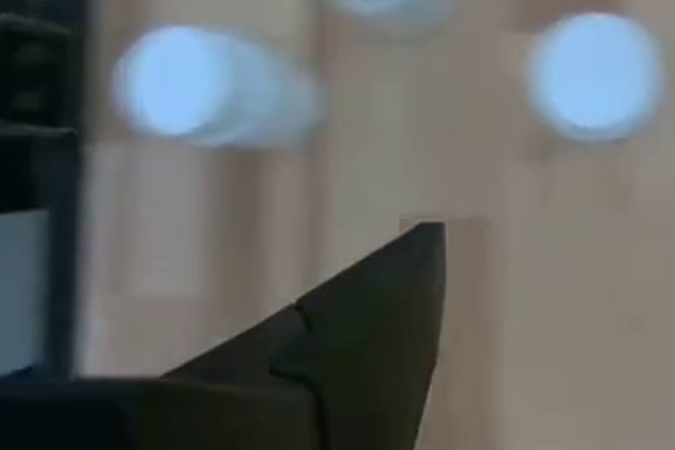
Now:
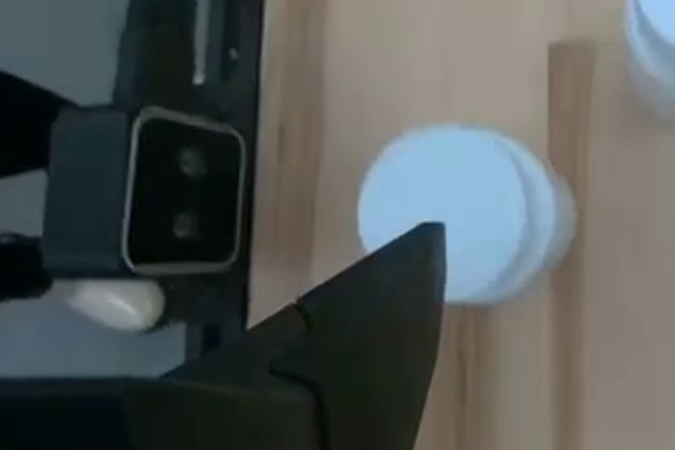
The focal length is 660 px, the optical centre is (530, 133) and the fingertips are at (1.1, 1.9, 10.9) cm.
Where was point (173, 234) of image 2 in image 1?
[13, 105]
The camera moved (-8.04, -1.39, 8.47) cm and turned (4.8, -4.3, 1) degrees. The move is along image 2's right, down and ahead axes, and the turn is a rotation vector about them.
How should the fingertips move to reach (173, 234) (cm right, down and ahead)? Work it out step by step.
In image 1: (13, 105)
Lens distortion: too large to triangulate
Depth: about 17.6 cm
Right of the camera = (x - centre x) * depth / focal length = (173 - 530) * 17.6 / 660 = -9.5 cm
Down from the camera = (y - centre y) * depth / focal length = (234 - 133) * 17.6 / 660 = 2.7 cm
Offset = (right, down, depth) - fingertips = (-9.5, 2.7, 17.6) - (1.1, 1.9, 10.9) = (-10.6, 0.8, 6.7) cm
Would closing now pinch that exact spot? no
